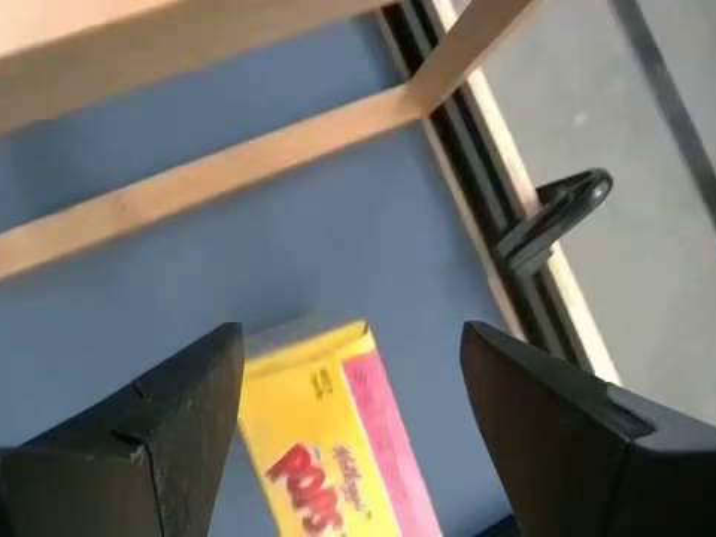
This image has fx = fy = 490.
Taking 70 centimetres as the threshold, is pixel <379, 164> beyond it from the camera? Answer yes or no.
No
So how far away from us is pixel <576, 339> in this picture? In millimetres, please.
286 millimetres
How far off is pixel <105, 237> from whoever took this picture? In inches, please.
9.1 inches
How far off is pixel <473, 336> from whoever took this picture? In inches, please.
4.0 inches
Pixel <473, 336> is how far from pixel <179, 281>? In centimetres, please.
18.9 centimetres
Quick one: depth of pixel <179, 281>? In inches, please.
9.8 inches
